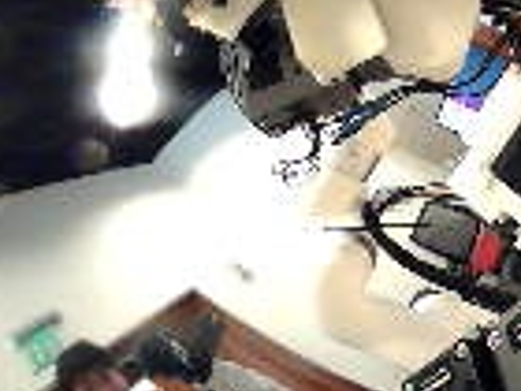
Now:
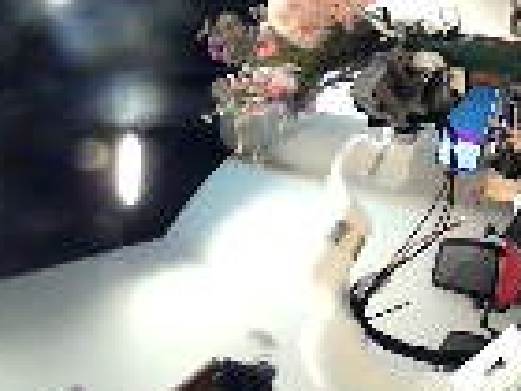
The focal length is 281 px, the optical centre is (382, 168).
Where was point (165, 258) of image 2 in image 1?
[152, 183]
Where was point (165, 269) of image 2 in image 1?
[151, 194]
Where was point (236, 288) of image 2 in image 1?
[220, 218]
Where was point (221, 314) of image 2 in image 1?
[203, 243]
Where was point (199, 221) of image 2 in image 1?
[188, 148]
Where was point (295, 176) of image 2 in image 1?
hidden
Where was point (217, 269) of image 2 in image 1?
[203, 198]
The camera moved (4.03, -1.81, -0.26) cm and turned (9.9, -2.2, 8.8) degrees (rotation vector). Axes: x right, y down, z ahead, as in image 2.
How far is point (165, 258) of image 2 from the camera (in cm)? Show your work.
Same point in image 1: (152, 183)
Lens distortion: too large to triangulate
Estimated depth ≈ 183.9 cm
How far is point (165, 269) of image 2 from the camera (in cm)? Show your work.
Same point in image 1: (151, 194)
Lens distortion: too large to triangulate
Estimated depth ≈ 174.9 cm
